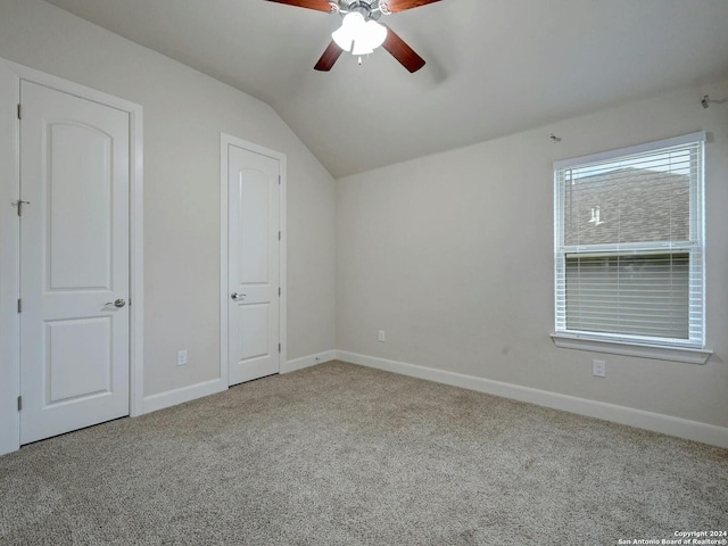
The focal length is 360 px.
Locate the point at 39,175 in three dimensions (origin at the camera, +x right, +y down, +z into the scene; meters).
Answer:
(-2.18, -0.65, 2.39)

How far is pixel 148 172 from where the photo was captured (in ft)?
9.59

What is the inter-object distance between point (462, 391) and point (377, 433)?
4.07ft

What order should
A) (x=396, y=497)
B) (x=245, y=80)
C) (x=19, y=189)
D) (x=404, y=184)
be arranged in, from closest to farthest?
(x=396, y=497)
(x=19, y=189)
(x=245, y=80)
(x=404, y=184)

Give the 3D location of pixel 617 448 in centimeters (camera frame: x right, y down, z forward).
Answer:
(164, 114, 230)

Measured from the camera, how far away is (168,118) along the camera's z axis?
3.05m

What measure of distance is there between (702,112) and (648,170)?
0.44m

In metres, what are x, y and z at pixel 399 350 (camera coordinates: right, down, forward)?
(0.41, 0.90, 4.09)

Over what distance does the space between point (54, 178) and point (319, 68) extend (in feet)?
6.48

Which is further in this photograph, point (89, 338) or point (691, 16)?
point (89, 338)

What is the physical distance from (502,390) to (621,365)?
977mm

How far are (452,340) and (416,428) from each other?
124 cm

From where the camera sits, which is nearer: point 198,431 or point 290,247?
point 198,431

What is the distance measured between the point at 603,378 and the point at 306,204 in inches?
135

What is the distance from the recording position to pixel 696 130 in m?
2.42

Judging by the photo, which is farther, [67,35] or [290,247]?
[290,247]

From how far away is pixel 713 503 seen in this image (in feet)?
5.76

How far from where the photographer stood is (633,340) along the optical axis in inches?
104

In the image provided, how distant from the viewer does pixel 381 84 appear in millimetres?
3164

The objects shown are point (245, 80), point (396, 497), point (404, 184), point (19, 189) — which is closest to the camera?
point (396, 497)

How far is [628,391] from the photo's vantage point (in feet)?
8.75

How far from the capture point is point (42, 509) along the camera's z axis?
170 centimetres

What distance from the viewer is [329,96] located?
3.47 metres
